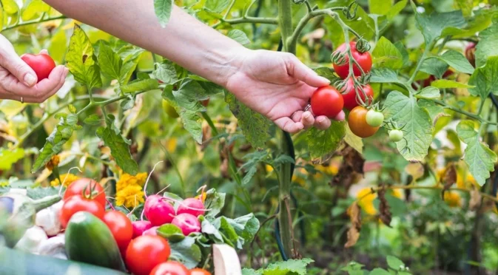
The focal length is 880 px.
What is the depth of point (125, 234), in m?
1.149
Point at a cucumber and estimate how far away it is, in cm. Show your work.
Location: (92, 242)
Endpoints: (69, 221), (125, 270)
Apparent span = sqrt((125 - 69)^2 + (270 - 221)^2) = 74 px
Actual span ≈ 9.2 cm
Depth = focal length * actual span / apparent span = 880 * 9.2 / 74 = 109.4 cm
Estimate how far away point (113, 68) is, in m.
1.509
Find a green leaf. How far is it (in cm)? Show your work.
Location: (410, 125)
Endpoints: (396, 91), (422, 159)
Apparent span = sqrt((422 - 396)^2 + (159 - 91)^2) = 73 px
Actual span ≈ 11.6 cm
Depth = focal length * actual span / apparent span = 880 * 11.6 / 73 = 139.8 cm
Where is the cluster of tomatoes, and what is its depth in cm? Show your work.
Location: (352, 96)
Endpoints: (337, 49), (368, 136)
Apparent span = sqrt((368 - 337)^2 + (136 - 49)^2) = 92 px
Actual span ≈ 14.4 cm
Depth = focal length * actual span / apparent span = 880 * 14.4 / 92 = 137.7 cm
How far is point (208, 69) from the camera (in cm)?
146.3
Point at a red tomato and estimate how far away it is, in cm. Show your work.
Location: (78, 207)
Endpoints: (61, 211), (101, 205)
Apparent span = sqrt((101 - 61)^2 + (211 - 205)^2) = 40 px
Actual span ≈ 5.3 cm
Depth = focal length * actual span / apparent span = 880 * 5.3 / 40 = 116.6 cm
